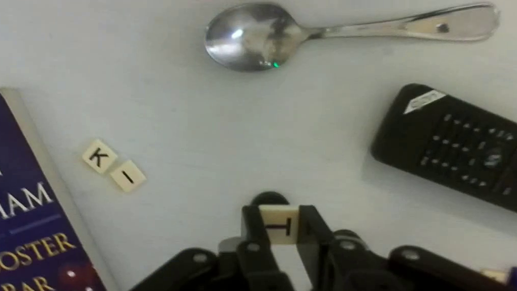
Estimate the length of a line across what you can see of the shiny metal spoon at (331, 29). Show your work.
Real size ≈ 19.0 cm
Endpoints: (205, 41), (497, 14)
Size in the image = √((497 − 205)² + (41 − 14)²) = 293 px
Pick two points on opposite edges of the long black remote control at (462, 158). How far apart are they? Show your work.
Real size ≈ 5.4 cm
Endpoints: (451, 188), (481, 108)
Size in the image = √((481 − 451)² + (188 − 108)²) = 85 px
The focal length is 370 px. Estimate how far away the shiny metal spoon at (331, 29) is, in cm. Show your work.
Depth = focal length × real size ÷ size in the image = 370 × 19.0 ÷ 293 = 24.0 cm
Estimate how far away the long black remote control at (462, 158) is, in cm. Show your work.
Depth = focal length × real size ÷ size in the image = 370 × 5.4 ÷ 85 = 23.5 cm
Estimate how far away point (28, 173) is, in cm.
23.8
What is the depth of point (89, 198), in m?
0.273
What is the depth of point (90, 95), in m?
0.251
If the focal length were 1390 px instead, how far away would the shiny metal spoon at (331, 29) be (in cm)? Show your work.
Depth = focal length × real size ÷ size in the image = 1390 × 19.0 ÷ 293 = 90.1 cm
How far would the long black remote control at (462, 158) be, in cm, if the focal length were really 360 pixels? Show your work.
Depth = focal length × real size ÷ size in the image = 360 × 5.4 ÷ 85 = 22.9 cm
